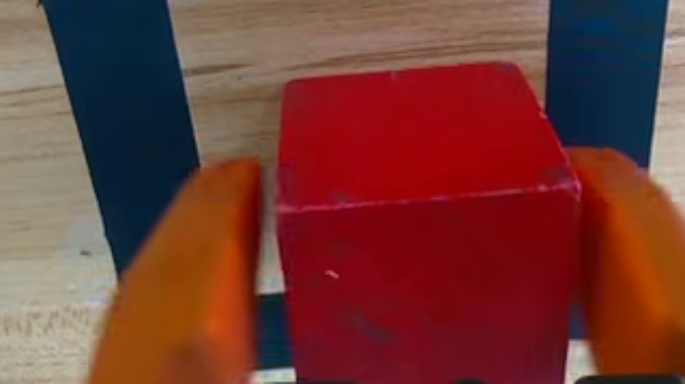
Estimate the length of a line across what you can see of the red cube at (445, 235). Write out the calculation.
True size ~ 4.0 cm
Edges: (280, 235), (576, 235)
Size in the image = 576 - 280 = 296 px
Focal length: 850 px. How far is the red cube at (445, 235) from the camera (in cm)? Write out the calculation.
Depth = focal length * true size / size in the image = 850 * 4.0 / 296 = 11.5 cm
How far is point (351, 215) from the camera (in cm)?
10.9
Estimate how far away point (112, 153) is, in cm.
14.9
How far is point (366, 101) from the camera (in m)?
0.133
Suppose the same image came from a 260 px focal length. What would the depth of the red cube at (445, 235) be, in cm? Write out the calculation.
Depth = focal length * true size / size in the image = 260 * 4.0 / 296 = 3.5 cm
